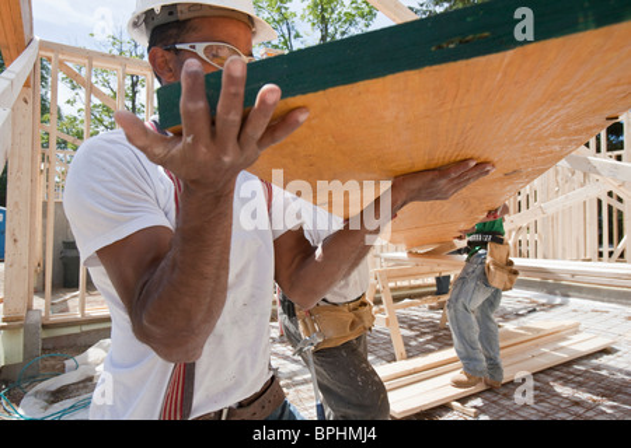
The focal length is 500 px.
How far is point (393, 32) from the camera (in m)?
0.62
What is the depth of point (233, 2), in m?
1.09
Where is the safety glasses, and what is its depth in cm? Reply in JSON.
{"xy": [211, 52], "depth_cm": 105.1}
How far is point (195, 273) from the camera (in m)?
0.77
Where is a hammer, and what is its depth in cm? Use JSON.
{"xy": [309, 359], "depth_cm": 165.0}
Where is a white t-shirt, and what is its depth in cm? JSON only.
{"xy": [146, 203], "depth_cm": 88.9}
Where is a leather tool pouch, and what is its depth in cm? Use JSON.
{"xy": [337, 321], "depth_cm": 188.7}
